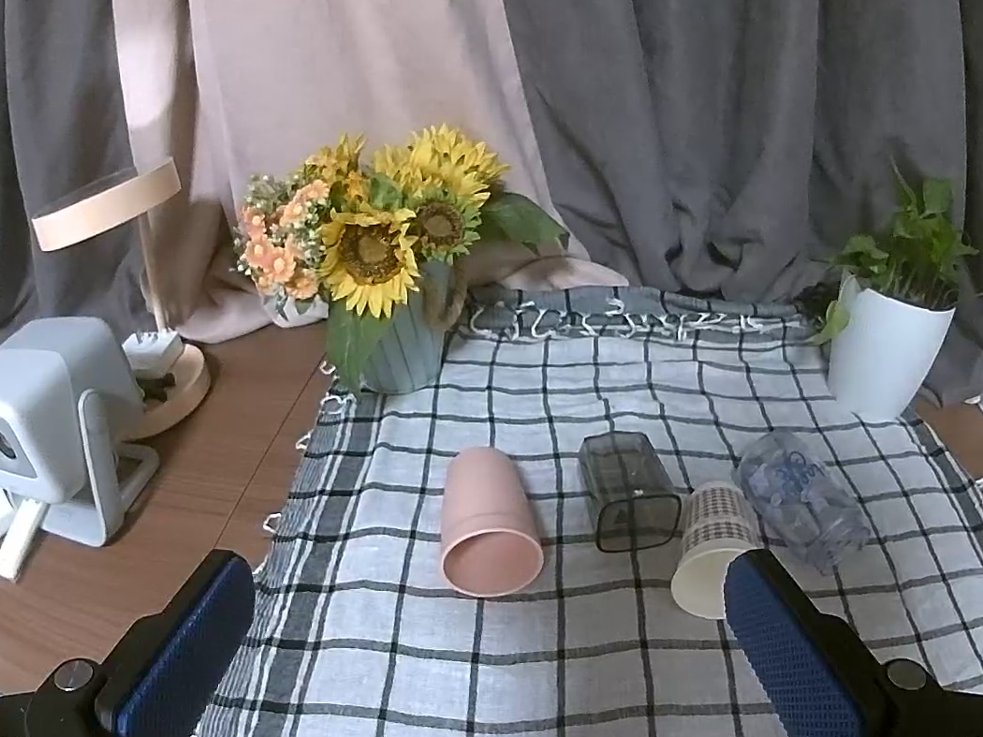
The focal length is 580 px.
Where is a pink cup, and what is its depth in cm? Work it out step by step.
Position in the image: (492, 551)
Edges: (491, 448), (491, 596)
Apparent size = 596 - 448 = 148 px
Real size ≈ 11.8 cm
Distance from the camera = focal length * real size / apparent size = 580 * 11.8 / 148 = 46.2 cm
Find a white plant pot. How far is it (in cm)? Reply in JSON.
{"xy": [887, 348], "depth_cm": 49.1}
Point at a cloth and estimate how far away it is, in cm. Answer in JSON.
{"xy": [565, 732], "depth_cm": 32.1}
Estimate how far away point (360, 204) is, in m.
0.447
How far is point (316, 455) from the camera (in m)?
0.551
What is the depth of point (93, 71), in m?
0.549
